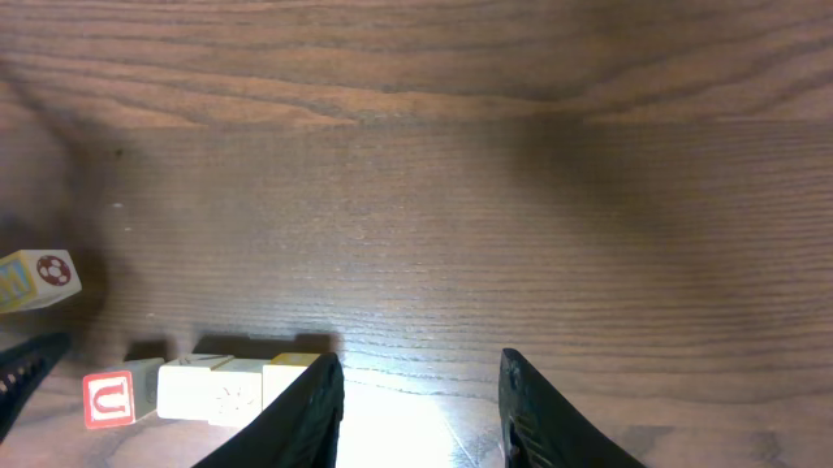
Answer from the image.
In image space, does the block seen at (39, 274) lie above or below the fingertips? above
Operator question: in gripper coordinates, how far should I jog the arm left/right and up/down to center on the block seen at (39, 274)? left by 0.231 metres and down by 0.060 metres
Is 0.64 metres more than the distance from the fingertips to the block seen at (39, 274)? yep
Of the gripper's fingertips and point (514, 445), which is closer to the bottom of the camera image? point (514, 445)
